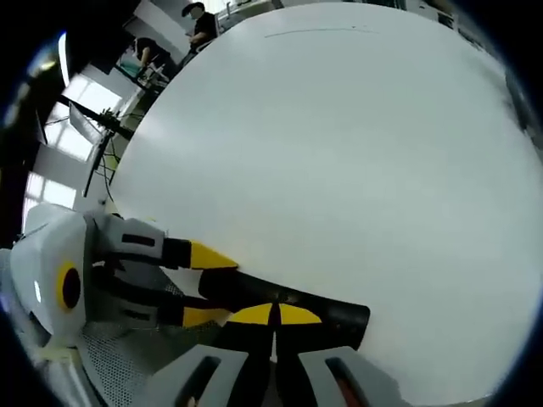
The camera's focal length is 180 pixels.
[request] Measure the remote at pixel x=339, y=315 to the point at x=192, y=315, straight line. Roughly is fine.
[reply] 0.12 m
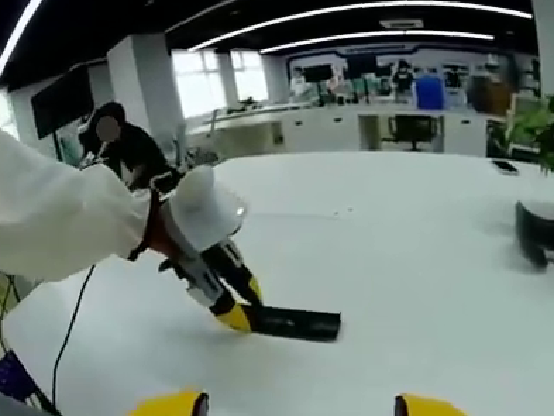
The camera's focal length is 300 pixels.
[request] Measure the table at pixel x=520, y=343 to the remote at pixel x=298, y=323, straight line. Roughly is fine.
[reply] 0.28 m
